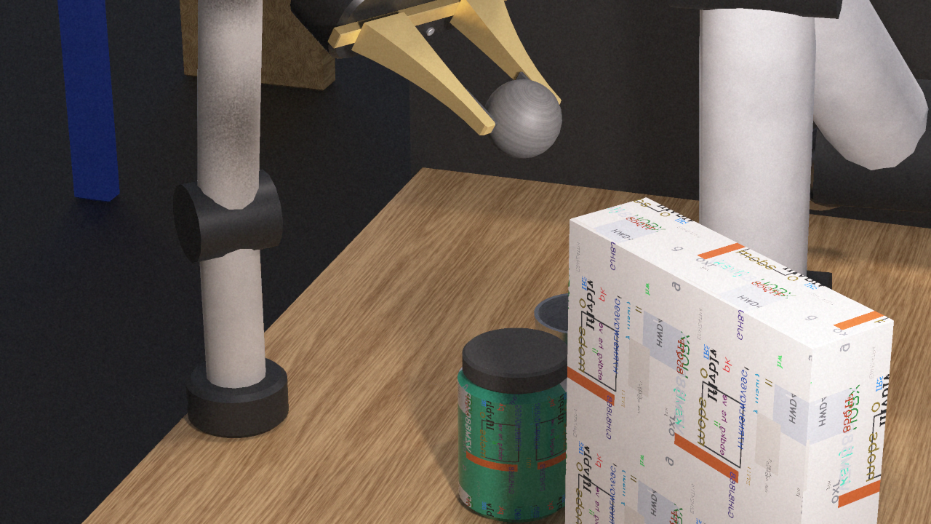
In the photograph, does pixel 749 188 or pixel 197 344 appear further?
pixel 197 344

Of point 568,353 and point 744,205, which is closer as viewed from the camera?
point 568,353

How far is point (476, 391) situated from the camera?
143.2cm

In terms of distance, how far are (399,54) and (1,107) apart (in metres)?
3.040

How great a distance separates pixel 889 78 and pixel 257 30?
1.384 feet

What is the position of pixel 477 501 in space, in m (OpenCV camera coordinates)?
(0.008, 0.162, 1.462)

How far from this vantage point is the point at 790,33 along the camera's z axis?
4.358 feet

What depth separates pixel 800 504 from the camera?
43.01 inches

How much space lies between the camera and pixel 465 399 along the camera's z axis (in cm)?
144.2

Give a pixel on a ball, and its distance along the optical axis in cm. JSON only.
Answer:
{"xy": [524, 118], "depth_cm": 107.1}

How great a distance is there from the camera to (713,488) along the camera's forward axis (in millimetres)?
1151

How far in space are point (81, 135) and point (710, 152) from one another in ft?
7.491

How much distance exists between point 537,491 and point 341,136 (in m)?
2.448

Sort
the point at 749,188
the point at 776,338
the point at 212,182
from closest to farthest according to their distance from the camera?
the point at 776,338
the point at 749,188
the point at 212,182

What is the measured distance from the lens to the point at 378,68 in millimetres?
4192

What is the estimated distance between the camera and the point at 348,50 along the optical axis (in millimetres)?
1102

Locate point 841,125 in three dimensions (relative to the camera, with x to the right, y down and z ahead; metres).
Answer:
(0.253, -0.092, 1.455)

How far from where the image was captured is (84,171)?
3.567m
